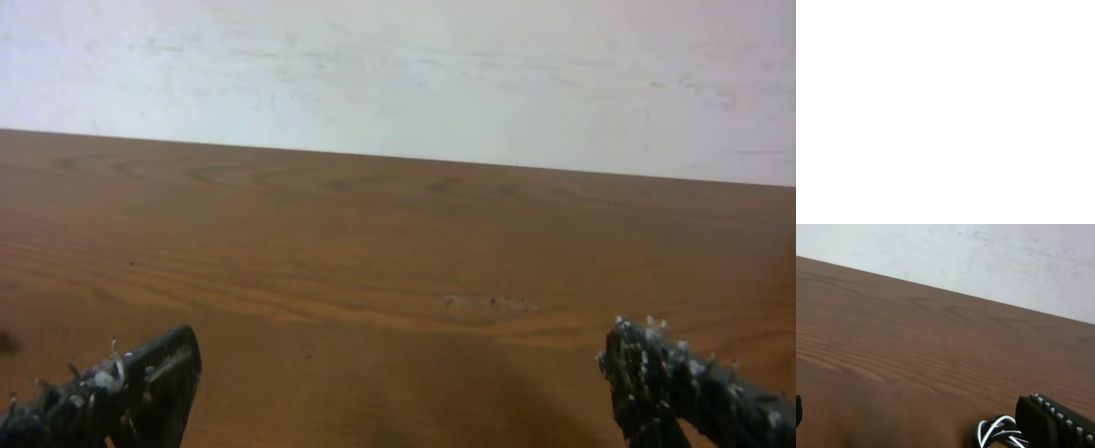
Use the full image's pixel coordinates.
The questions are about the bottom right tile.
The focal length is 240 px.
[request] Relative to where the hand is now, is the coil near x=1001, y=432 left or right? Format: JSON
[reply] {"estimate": "right"}
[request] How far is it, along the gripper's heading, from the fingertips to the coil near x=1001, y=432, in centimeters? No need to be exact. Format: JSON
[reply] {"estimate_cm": 10}
